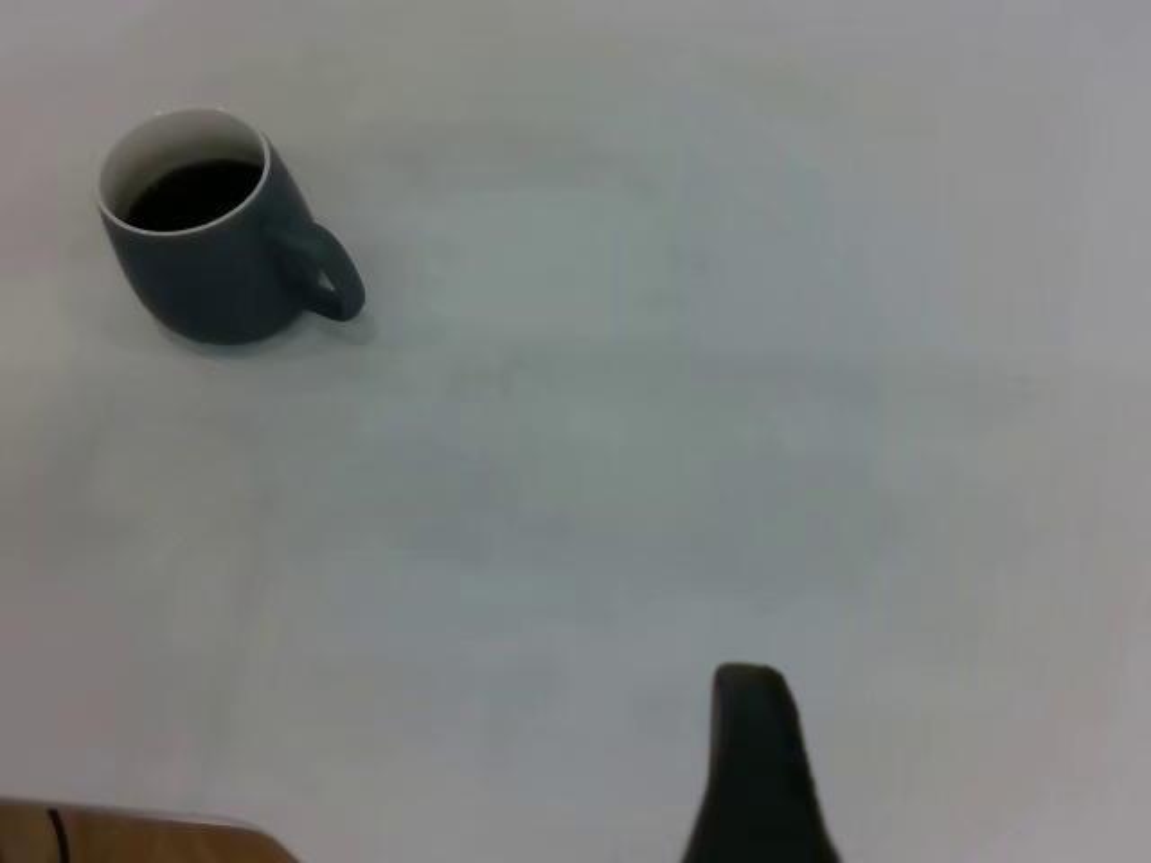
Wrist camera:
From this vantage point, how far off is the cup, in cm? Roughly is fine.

The depth is 51cm.

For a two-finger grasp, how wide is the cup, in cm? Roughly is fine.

Something like 9cm.

